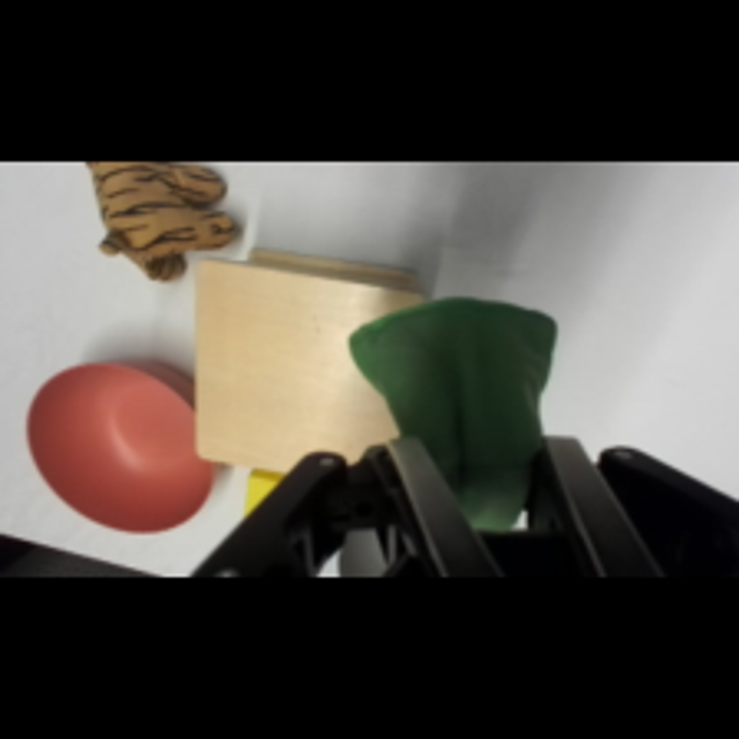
<question>Tell me which of the green triangle seen at (x=460, y=397) and the wooden box seen at (x=288, y=371) is more distant from the lens.</question>
<answer>The wooden box is further away.</answer>
<question>Given 0.2 m, is the surface at (x=212, y=522) nearer the camera than that?</question>
<answer>nope</answer>
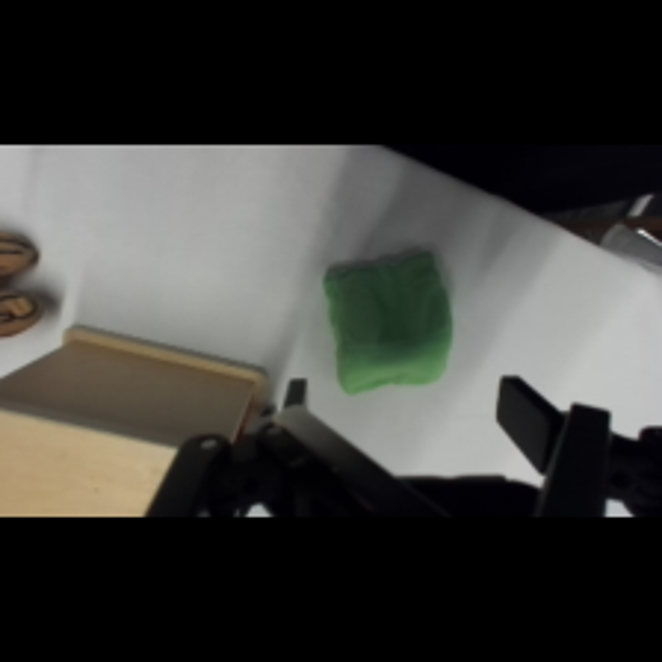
<question>Given 0.13 m, is the green block seen at (x=388, y=320) nearer the camera than that?</question>
<answer>nope</answer>
